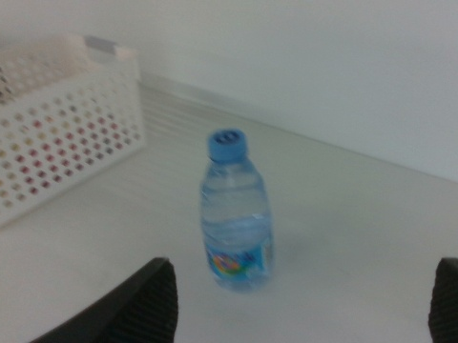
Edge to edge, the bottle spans 2.3 in.
